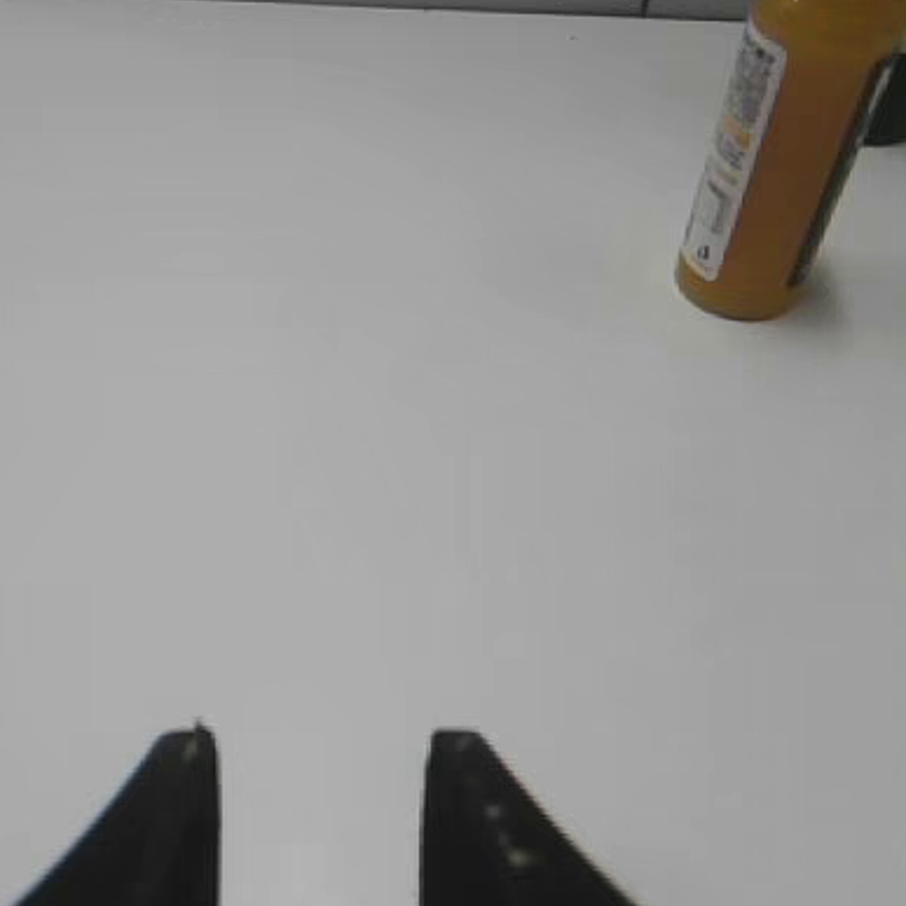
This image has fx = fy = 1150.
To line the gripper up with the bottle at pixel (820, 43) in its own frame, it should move 17.8 cm right and 8.5 cm up.
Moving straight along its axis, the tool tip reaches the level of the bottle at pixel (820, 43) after 33.7 cm.
